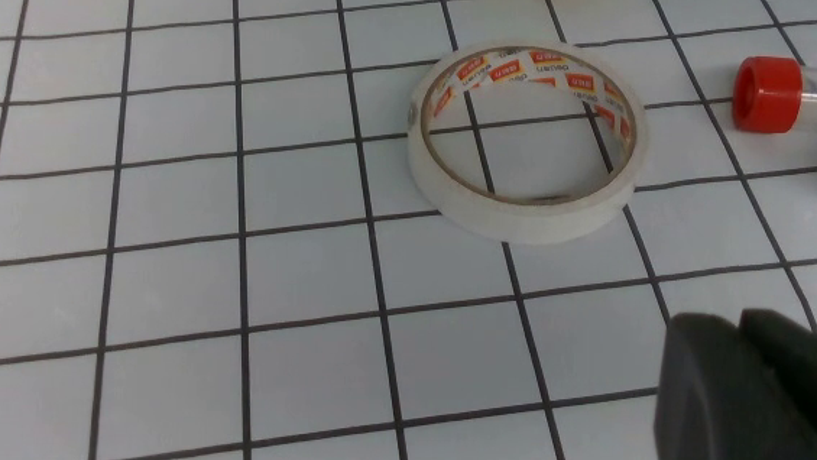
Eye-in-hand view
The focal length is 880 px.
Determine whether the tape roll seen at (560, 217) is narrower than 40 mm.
No.
